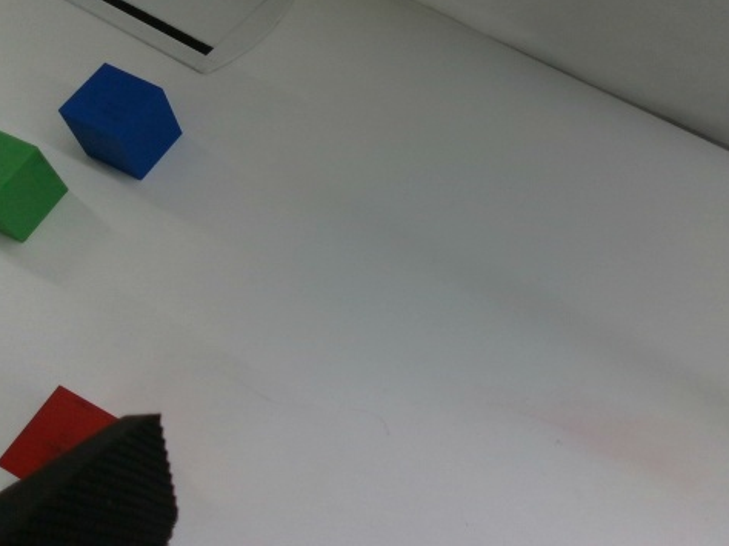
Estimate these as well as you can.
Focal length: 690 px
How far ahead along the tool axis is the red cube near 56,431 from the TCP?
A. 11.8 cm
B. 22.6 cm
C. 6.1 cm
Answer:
B. 22.6 cm
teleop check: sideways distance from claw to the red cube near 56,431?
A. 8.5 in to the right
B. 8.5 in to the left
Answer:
B. 8.5 in to the left
